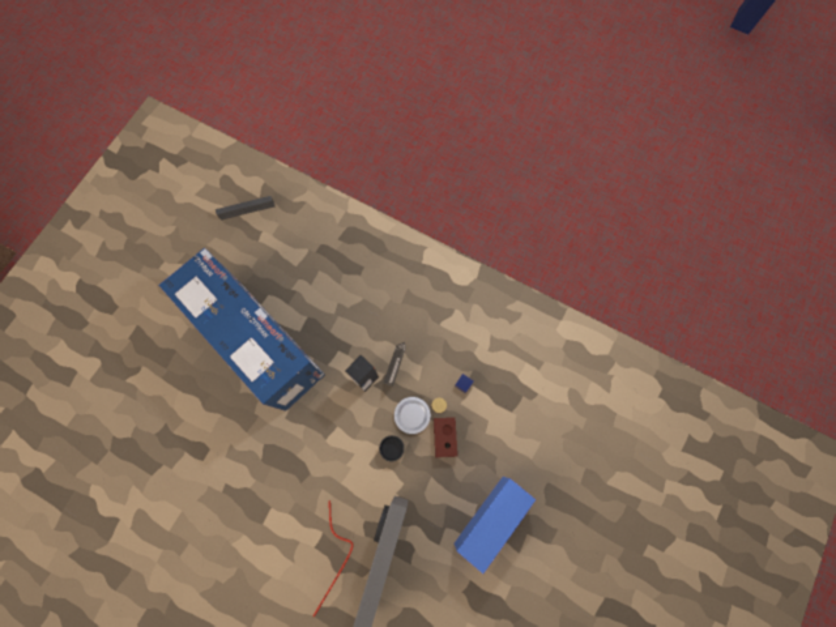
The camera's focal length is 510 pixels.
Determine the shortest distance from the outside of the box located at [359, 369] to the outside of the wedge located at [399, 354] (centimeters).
1 centimetre
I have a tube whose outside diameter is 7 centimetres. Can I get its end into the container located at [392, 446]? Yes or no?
No
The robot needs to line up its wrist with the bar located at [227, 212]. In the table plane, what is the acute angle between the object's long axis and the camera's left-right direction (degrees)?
15°
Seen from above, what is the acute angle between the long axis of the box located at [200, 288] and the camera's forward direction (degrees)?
44°
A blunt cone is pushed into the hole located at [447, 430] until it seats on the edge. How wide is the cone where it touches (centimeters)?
2 centimetres
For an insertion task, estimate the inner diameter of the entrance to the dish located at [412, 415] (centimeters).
5 centimetres
